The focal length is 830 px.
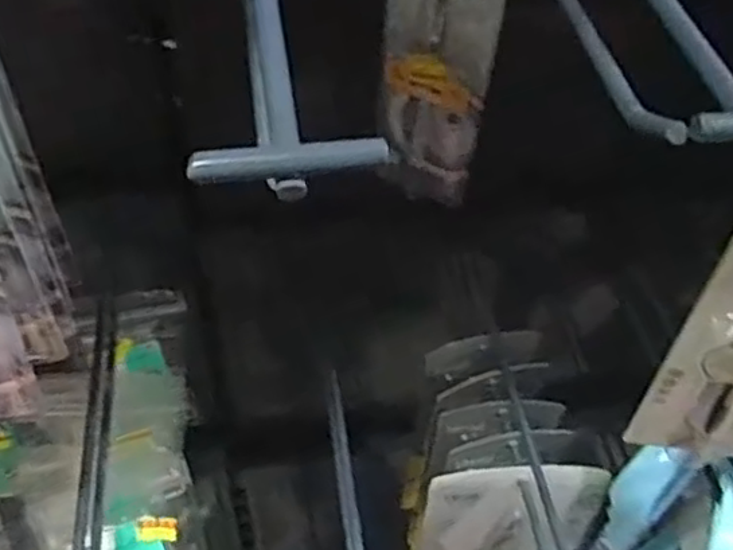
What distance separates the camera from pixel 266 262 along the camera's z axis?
908 mm

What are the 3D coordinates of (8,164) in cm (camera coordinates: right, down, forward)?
(-12.3, -3.7, 29.4)

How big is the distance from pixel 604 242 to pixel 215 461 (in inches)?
19.51

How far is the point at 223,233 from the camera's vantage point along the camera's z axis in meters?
0.906

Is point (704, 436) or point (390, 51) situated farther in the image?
point (390, 51)

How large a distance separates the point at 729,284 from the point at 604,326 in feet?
1.213

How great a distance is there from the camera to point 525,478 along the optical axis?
52.1cm

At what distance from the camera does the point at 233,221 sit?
897 millimetres

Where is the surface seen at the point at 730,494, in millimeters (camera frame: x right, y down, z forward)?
(222, 134, 487)

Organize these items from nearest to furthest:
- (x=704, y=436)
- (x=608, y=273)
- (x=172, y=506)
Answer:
(x=704, y=436) < (x=172, y=506) < (x=608, y=273)

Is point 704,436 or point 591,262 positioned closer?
point 704,436

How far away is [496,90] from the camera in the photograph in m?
0.688

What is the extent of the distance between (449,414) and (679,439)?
18.6cm

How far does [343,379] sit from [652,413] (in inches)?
20.79

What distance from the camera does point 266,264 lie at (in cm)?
90.9

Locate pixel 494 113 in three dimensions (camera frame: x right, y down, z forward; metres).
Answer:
(0.108, -0.134, 0.699)

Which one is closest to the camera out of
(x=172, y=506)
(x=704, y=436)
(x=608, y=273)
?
(x=704, y=436)

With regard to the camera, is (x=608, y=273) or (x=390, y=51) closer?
(x=390, y=51)

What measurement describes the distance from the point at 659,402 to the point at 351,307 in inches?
20.05

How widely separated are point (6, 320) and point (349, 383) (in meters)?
0.639

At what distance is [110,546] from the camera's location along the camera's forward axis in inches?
17.94

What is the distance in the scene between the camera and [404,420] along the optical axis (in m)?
0.889

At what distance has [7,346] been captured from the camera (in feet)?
0.968
